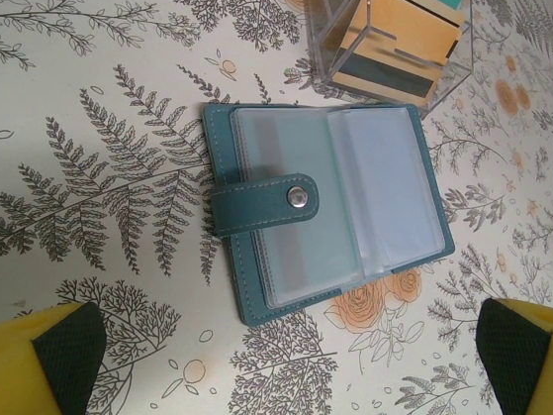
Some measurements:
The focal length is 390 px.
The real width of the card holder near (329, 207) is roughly 9.9 centimeters.
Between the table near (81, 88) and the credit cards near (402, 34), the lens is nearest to the table.
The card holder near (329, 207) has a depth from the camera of 20.2 centimeters.
